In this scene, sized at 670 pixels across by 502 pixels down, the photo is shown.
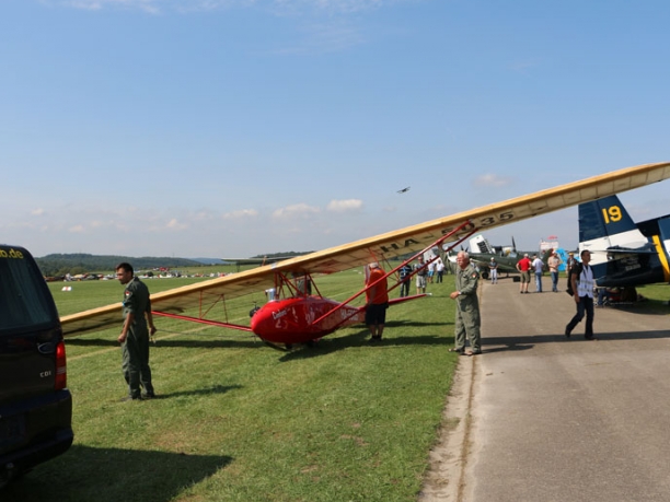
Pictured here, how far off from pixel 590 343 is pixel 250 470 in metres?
8.83

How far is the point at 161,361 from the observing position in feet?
38.0

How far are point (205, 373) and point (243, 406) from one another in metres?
2.80

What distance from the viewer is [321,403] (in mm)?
7165

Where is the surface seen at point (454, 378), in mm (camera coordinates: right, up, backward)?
(1850, -1975, -8570)

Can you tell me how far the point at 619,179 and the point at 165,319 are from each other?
14.4 metres

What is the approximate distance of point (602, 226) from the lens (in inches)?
840

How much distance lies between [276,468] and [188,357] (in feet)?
24.9

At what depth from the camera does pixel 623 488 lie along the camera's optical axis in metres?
4.19

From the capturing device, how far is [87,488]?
4.77 m

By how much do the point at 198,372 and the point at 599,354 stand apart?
23.7ft

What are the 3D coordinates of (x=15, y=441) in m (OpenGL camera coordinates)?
(-2.32, -1.39, -4.15)

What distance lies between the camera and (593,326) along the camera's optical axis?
47.6 ft

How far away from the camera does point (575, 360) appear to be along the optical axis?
9.58 m

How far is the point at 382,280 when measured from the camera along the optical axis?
12.3 meters

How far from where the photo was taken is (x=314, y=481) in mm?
4570

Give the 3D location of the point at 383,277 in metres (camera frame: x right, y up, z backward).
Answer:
(1.07, -0.58, -12.19)

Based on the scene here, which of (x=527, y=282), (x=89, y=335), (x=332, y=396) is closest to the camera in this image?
(x=332, y=396)

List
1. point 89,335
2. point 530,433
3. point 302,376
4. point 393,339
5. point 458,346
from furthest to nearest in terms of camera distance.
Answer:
point 89,335 > point 393,339 > point 458,346 > point 302,376 > point 530,433

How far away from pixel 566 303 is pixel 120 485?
2015 centimetres

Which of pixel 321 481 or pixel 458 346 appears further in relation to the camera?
pixel 458 346

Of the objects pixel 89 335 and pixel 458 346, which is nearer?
pixel 458 346

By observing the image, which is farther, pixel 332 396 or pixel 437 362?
pixel 437 362
